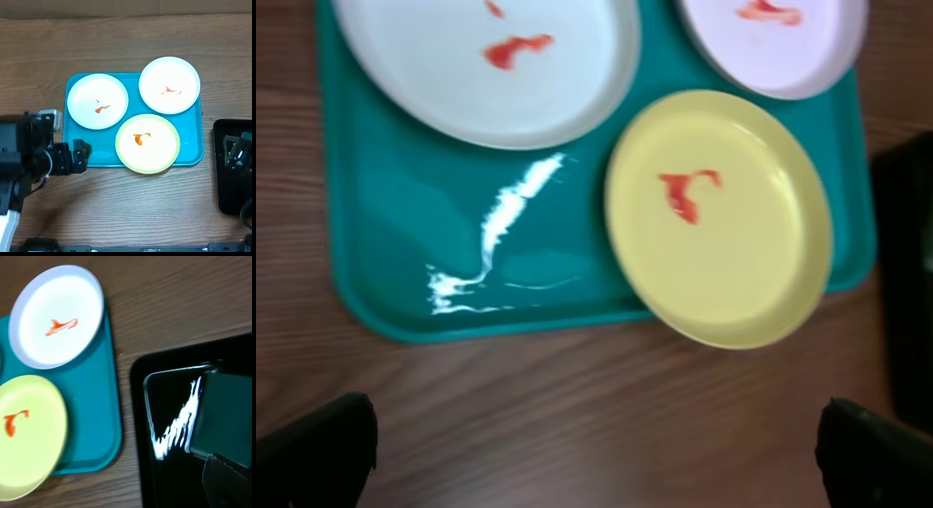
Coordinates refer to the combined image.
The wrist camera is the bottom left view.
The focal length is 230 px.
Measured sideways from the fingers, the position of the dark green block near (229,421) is 140 mm right.
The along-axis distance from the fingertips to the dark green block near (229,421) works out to 126 mm.
